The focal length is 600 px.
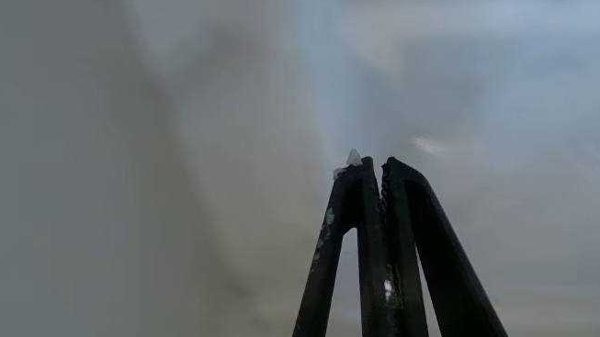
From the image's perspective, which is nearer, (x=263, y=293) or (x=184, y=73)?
(x=184, y=73)

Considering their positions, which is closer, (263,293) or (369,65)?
(369,65)

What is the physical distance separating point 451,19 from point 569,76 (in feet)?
0.272

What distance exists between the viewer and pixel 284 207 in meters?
0.441

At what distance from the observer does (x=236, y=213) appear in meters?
0.448

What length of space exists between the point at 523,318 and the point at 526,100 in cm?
24.9

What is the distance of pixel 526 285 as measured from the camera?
493 mm

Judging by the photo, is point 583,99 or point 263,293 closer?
point 583,99

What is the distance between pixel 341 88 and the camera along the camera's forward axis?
367 mm

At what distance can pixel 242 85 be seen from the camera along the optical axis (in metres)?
0.369

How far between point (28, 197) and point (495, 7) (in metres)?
0.255

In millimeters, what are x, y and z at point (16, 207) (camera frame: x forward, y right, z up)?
(279, -129, -18)

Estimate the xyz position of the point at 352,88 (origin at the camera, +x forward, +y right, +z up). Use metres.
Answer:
(0.366, 0.031, 0.048)

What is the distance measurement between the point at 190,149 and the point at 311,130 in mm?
83

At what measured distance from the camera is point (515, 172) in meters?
0.406

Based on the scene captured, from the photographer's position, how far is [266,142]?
399 mm

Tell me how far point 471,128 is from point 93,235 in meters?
0.236

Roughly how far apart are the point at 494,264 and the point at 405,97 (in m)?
0.186

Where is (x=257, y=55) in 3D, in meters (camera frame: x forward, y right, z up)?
(0.354, -0.024, 0.064)

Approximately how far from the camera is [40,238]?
0.293 m

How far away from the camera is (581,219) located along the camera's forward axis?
1.428 feet
